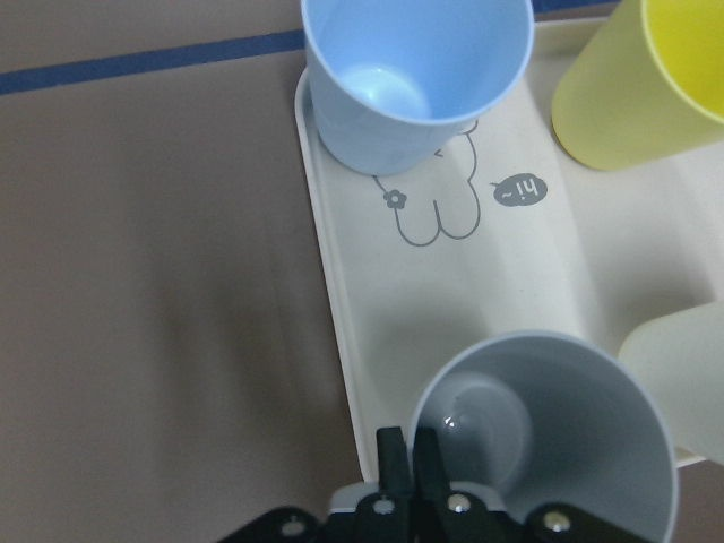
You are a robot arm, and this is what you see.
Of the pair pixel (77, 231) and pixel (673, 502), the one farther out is pixel (77, 231).
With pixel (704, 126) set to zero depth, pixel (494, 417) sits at 0.04 metres.
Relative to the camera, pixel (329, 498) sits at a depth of 0.22 metres.
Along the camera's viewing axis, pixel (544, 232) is 0.26 metres out.
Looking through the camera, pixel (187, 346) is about 0.22 metres away.
